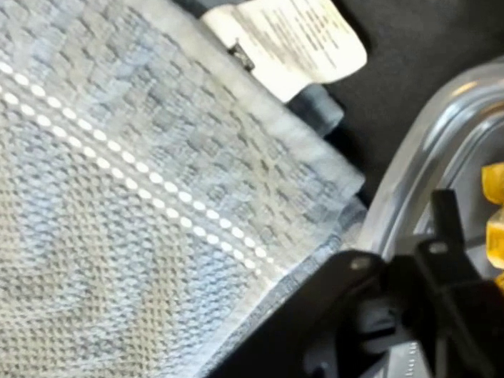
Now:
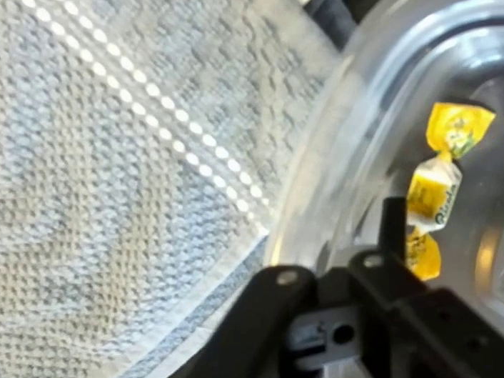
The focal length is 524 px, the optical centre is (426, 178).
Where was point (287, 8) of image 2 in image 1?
[271, 107]
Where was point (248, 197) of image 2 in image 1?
[254, 257]
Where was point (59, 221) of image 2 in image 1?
[85, 290]
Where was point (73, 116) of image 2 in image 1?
[85, 204]
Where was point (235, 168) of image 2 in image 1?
[239, 234]
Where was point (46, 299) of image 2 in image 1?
[84, 355]
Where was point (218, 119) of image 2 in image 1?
[218, 197]
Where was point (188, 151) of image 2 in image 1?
[194, 225]
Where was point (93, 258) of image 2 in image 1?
[121, 318]
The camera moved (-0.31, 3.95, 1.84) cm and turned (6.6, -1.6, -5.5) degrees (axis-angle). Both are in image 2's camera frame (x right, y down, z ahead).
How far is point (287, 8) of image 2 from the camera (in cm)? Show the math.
Same point in image 1: (271, 107)
Lens distortion: small
Corrected for the turn = (271, 107) rotated by (-6.6, 1.6, 5.5) degrees = (293, 154)
Parallax in y = 154 - 8 = 146 px
Pixels from centre = 154 - 178 = -24 px
Depth = (focal length * move down - pixels from centre * move ahead) / parallax = (524 * 3.95 - (-24) * 1.84) / 146 = (2069.8 - (-44.16)) / 146 = 2113.96 / 146 = 14.5 cm
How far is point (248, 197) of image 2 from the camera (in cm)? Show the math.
Same point in image 1: (254, 257)
Lens distortion: small
Corrected for the turn = (254, 257) rotated by (-6.6, 1.6, 5.5) degrees = (257, 302)
Parallax in y = 302 - 197 = 105 px
Pixels from centre = 302 - 178 = 124 px
Depth = (focal length * move down - pixels from centre * move ahead) / parallax = (524 * 3.95 - 124 * 1.84) / 105 = (2069.8 - 228.16) / 105 = 1841.64 / 105 = 17.5 cm
